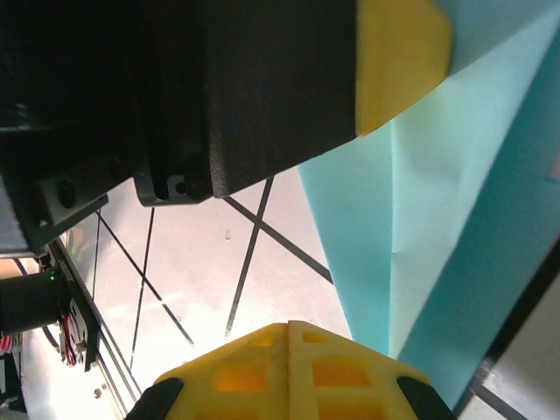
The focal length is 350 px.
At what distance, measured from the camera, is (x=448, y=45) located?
90mm

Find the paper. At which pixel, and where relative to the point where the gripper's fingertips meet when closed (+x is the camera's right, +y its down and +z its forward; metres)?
[437,227], offset (0.045, -0.030, 0.009)

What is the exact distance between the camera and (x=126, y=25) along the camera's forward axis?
0.072m

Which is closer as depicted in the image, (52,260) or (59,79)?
(59,79)

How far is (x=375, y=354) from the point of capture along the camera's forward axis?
0.071 m

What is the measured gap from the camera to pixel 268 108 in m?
0.072

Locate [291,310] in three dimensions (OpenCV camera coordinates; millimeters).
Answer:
(5, 42, 149)

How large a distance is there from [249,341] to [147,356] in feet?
0.744

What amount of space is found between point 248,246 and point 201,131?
9.3 centimetres

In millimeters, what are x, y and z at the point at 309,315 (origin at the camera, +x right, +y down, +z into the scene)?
(12, 42, 142)

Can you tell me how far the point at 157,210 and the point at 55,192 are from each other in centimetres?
17.3

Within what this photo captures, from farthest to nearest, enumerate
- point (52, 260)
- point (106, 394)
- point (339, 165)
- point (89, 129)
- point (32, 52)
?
point (52, 260), point (106, 394), point (339, 165), point (89, 129), point (32, 52)

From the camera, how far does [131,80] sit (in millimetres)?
76

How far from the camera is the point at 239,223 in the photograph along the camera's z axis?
0.169 metres

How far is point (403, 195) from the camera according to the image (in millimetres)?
108

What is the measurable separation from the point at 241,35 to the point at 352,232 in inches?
3.06

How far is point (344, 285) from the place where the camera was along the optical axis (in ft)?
0.420

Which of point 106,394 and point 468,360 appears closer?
point 468,360
